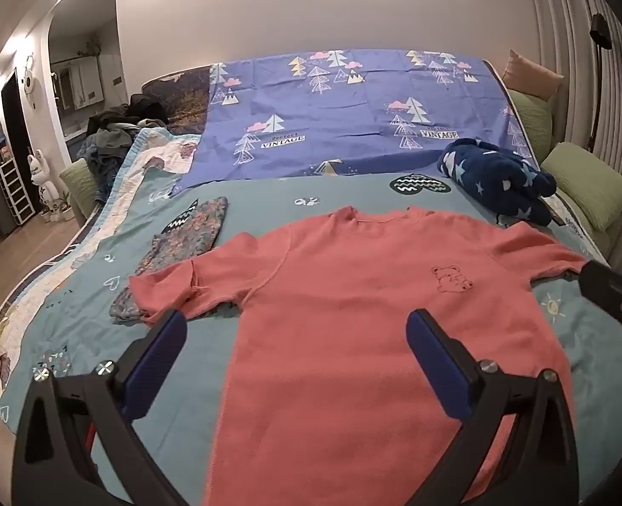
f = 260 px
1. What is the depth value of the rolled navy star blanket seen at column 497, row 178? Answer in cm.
37.1
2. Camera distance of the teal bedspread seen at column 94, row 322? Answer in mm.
393
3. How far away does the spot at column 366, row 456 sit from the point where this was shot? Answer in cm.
15.3
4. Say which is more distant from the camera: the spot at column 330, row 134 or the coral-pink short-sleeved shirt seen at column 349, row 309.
spot at column 330, row 134
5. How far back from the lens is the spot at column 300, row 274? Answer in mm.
330
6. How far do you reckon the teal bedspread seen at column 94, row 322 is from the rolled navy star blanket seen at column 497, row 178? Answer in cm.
83.7
